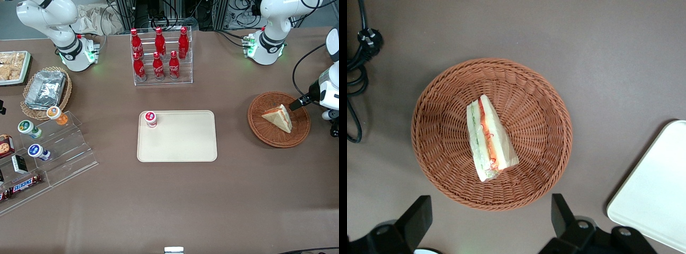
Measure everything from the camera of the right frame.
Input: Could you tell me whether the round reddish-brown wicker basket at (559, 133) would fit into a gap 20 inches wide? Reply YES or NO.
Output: YES
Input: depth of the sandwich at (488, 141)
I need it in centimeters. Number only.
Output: 32.9
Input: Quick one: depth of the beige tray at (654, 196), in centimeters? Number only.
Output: 45.9
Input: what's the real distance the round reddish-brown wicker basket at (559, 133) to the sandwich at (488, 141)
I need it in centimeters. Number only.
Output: 13.2
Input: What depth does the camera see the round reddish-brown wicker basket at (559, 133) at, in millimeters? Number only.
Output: 376
